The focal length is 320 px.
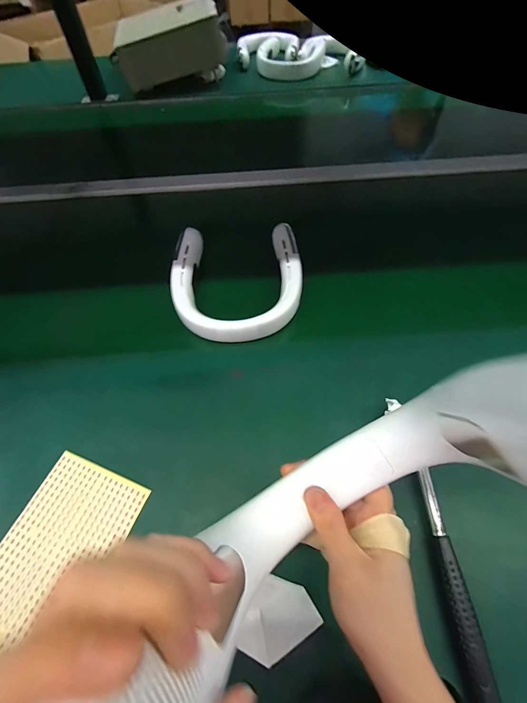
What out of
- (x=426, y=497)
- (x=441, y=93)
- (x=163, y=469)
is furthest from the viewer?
(x=441, y=93)

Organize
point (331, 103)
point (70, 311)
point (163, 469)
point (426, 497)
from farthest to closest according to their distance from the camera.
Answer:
point (331, 103), point (70, 311), point (163, 469), point (426, 497)

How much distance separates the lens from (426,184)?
1097 mm

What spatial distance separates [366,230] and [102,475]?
1.203 m

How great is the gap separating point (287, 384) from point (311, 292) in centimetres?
16.2

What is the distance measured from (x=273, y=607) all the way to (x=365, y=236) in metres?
1.247

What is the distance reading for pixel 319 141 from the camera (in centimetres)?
151.5

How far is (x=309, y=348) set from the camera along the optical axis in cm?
44.4

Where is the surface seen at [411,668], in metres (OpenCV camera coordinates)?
(0.088, 0.189, 0.192)

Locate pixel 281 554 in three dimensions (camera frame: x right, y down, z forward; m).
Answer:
(0.012, 0.136, 0.216)

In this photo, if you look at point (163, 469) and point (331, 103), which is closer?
point (163, 469)

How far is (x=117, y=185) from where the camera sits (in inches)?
27.00

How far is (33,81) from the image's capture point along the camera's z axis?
3.749 ft

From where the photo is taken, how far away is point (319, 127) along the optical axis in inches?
57.90

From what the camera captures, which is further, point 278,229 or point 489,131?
point 489,131

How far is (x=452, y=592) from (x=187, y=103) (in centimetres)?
114.0

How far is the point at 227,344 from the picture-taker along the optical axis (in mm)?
439

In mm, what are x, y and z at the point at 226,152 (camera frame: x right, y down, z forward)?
(-120, -650, 1057)

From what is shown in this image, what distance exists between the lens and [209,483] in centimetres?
38.1

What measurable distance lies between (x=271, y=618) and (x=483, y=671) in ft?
0.549

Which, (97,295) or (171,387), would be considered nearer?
(171,387)

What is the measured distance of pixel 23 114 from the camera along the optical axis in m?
1.020

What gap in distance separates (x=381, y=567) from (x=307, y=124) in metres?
1.716
